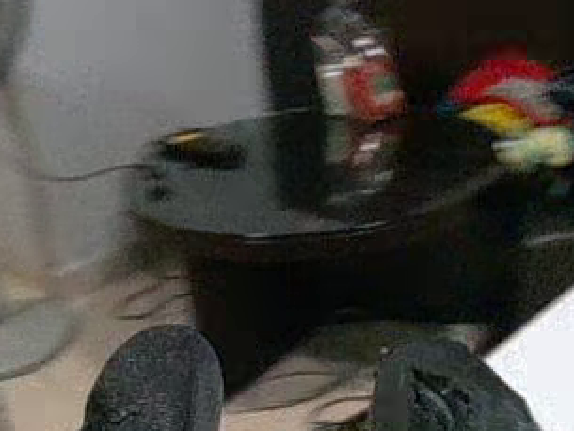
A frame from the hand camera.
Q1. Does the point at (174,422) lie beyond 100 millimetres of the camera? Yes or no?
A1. No.

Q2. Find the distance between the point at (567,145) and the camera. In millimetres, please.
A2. 1302 millimetres.

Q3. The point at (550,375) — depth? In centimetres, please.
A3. 39.2 centimetres.

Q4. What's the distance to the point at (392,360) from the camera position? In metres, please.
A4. 0.090 metres.

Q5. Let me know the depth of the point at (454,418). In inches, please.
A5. 2.9 inches.

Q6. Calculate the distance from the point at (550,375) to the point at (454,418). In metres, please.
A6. 0.345 metres.

